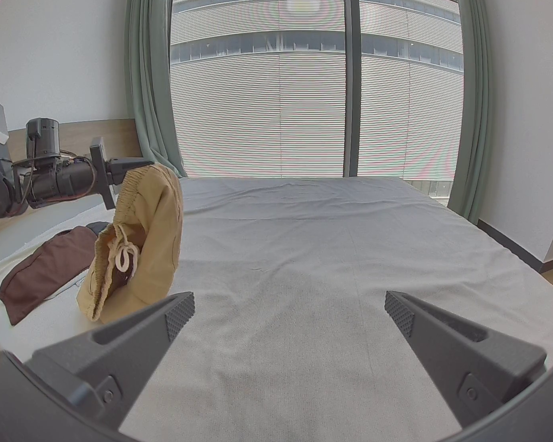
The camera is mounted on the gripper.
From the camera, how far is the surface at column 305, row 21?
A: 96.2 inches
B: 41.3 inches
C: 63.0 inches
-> B
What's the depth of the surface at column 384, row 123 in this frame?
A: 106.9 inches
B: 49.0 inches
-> B
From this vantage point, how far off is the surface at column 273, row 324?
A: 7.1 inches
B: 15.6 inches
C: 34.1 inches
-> B
